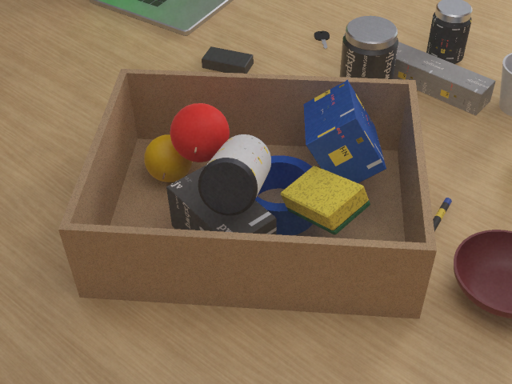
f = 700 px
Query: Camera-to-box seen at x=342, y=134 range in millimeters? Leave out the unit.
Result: 835
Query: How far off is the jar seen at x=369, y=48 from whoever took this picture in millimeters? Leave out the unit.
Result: 1034
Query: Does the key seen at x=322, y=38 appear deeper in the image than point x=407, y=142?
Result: Yes.
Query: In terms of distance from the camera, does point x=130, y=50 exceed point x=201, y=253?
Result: Yes.
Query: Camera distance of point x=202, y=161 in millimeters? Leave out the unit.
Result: 911
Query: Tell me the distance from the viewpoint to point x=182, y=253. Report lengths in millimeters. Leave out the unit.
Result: 765
